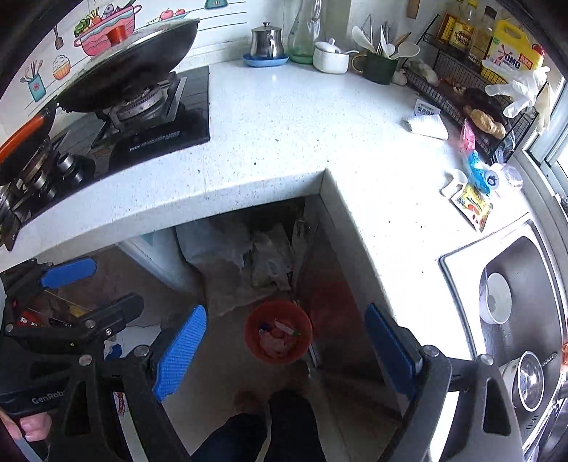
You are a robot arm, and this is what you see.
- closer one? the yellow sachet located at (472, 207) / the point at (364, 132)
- The yellow sachet located at (472, 207), it seems.
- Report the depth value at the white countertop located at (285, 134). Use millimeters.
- The camera is 293 millimeters from the white countertop located at (285, 134).
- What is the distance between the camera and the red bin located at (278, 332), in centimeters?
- Roughly 80.5 centimeters.
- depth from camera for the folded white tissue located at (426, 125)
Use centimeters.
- Looks like 32.4 centimeters.
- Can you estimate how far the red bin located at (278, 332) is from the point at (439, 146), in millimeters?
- Straight line: 807 millimeters.
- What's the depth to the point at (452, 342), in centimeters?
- About 15.2 centimeters from the camera.
